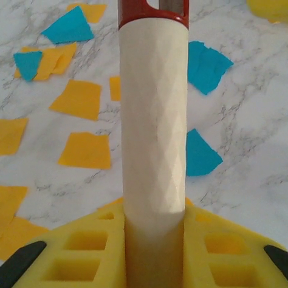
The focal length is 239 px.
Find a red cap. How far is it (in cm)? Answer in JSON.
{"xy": [154, 12], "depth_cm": 6.7}
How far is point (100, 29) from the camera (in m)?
0.378
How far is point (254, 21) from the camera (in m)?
0.386
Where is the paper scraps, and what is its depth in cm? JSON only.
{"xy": [84, 98], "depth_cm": 31.3}
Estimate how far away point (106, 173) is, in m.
0.264
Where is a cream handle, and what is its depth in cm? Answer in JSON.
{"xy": [155, 121], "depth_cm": 7.0}
